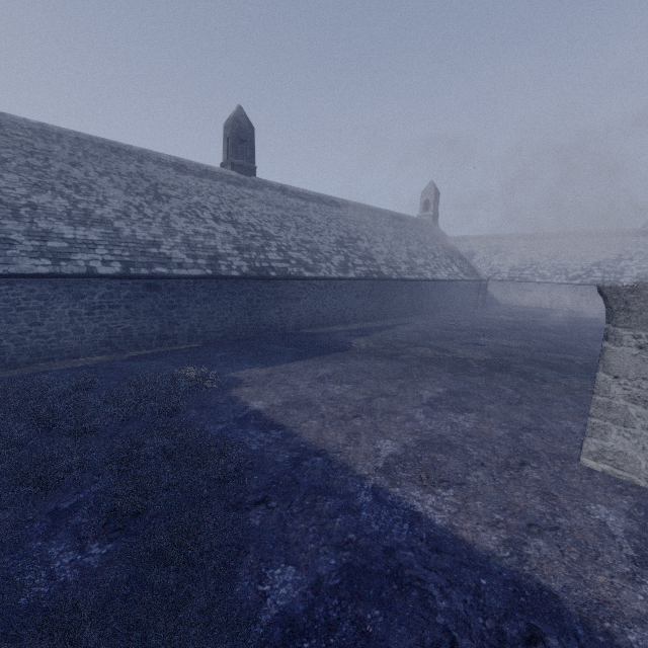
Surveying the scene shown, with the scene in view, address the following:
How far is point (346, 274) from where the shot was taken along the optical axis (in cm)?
1927

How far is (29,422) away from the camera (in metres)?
6.25

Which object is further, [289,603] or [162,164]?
[162,164]

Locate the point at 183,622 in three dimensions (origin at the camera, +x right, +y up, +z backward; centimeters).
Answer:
(-116, -246, -267)

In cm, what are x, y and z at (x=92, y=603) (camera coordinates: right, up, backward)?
(-210, -254, -294)

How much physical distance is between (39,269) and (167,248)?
168 inches

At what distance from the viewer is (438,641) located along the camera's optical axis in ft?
9.87

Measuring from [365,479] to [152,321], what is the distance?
34.4ft

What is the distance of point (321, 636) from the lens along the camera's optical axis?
9.88ft

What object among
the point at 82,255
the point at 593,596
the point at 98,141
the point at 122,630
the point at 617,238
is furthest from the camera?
the point at 617,238

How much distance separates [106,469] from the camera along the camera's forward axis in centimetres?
502

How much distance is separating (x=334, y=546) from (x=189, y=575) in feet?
5.51

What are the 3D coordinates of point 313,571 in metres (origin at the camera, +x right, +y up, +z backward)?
(-0.12, -2.79, -3.65)

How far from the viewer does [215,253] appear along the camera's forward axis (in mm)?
14516

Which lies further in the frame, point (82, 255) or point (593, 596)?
point (82, 255)

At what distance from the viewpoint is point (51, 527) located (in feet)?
13.5

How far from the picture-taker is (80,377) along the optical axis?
28.0 ft

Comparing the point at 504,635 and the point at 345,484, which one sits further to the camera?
the point at 345,484

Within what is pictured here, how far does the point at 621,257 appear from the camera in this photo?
34.0 meters

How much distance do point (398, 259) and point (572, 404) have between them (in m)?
17.5

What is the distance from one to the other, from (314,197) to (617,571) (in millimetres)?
24551

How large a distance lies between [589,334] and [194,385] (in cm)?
2292

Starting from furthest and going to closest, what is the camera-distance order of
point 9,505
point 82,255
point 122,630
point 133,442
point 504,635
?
point 82,255 > point 133,442 > point 9,505 > point 504,635 > point 122,630
